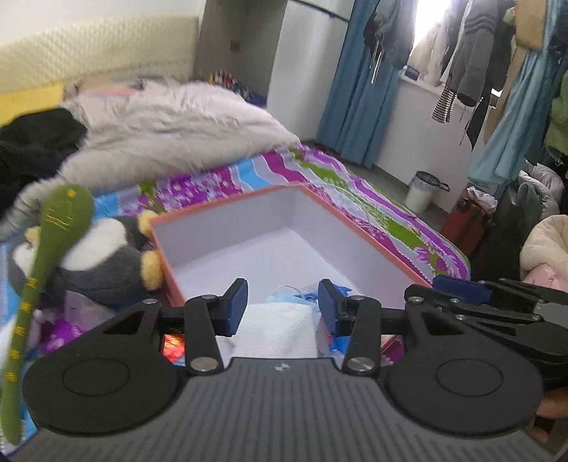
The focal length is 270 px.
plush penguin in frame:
yes
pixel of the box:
x=359, y=231
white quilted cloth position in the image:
x=280, y=330
